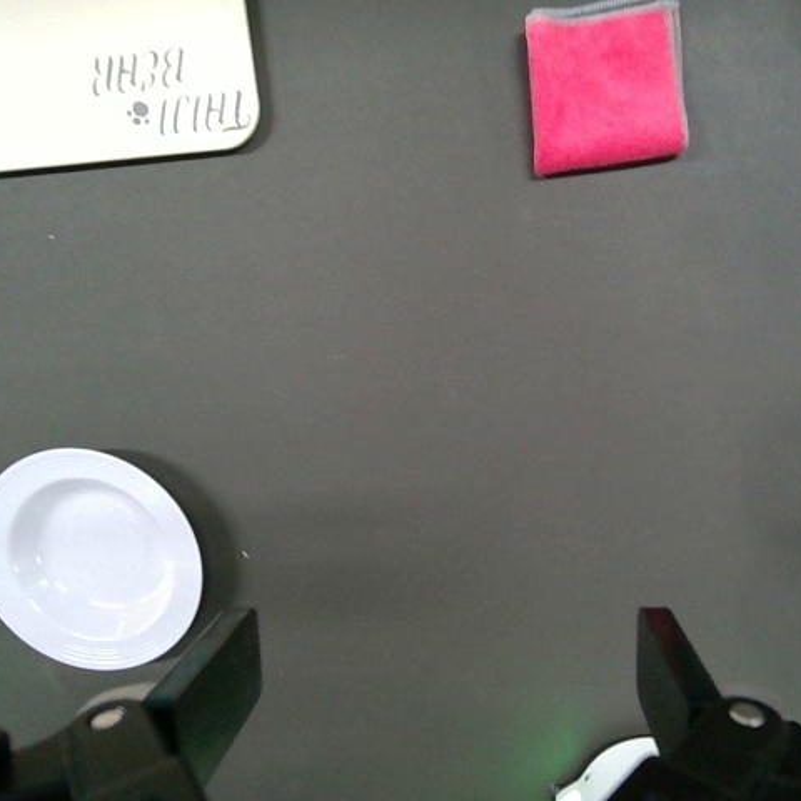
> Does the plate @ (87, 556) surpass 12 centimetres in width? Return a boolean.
True
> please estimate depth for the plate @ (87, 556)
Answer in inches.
24.5 inches
